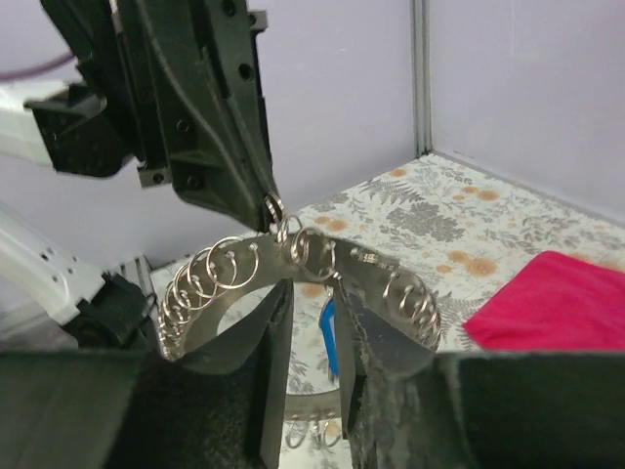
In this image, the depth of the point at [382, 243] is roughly 0.68 metres.
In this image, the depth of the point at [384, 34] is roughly 0.82 metres.
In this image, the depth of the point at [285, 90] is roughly 0.78 metres.
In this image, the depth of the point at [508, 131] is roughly 0.76 metres.
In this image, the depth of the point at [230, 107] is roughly 0.18 metres.
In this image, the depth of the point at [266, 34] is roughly 0.71 metres.
